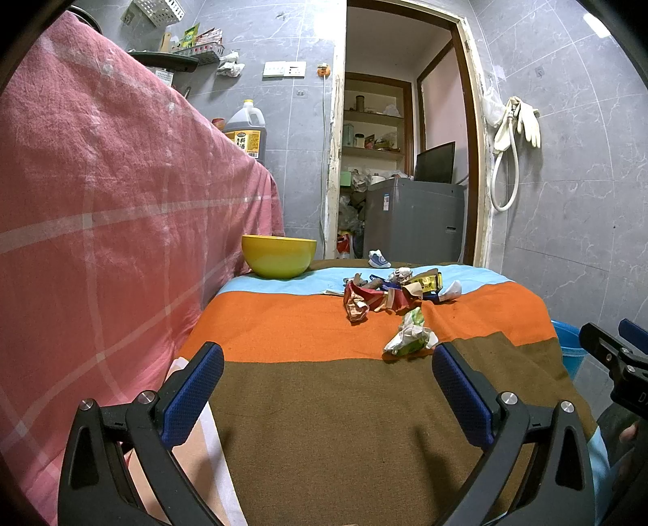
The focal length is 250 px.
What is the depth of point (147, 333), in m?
0.18
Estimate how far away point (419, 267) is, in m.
0.50
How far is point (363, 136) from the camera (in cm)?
204.2
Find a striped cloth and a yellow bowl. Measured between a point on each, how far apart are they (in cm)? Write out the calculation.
Striped cloth: at (129, 203), depth ≈ 13.9 cm
Yellow bowl: at (275, 258), depth ≈ 39.2 cm
Gap in the image plane ≈ 7.5 cm
Depth gap = 39.2 − 13.9 = 25.3 cm
Straight-line distance = √(gap in the image plane² + depth gap²) = √(7.5² + 25.3²) = 26.4 cm
